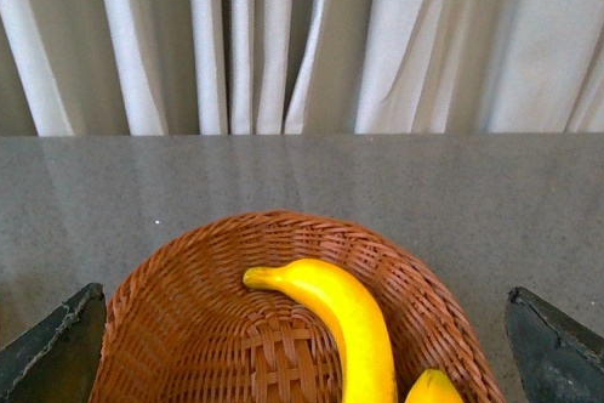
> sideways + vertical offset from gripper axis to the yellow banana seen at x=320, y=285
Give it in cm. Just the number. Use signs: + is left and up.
-3.1, -16.1
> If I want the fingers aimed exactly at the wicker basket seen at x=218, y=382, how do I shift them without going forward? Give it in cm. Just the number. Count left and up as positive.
+4.0, -20.2
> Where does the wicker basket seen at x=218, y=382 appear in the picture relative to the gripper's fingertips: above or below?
below
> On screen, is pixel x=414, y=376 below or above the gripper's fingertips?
below
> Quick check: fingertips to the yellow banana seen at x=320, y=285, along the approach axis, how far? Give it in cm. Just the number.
18.9
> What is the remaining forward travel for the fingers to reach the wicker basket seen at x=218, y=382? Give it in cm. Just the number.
13.8
